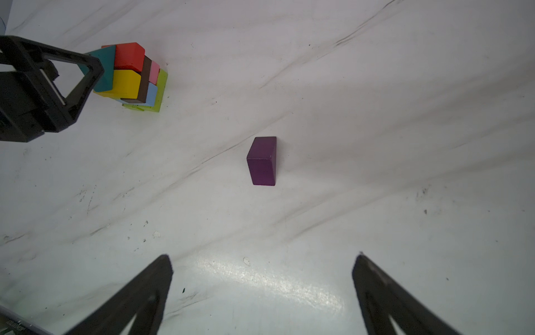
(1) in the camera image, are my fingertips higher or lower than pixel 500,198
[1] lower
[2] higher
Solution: 1
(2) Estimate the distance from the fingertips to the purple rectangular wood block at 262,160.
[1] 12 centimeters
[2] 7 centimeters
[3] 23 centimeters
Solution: 1
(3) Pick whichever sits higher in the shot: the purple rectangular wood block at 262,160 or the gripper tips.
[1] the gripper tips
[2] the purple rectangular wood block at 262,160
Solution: 2
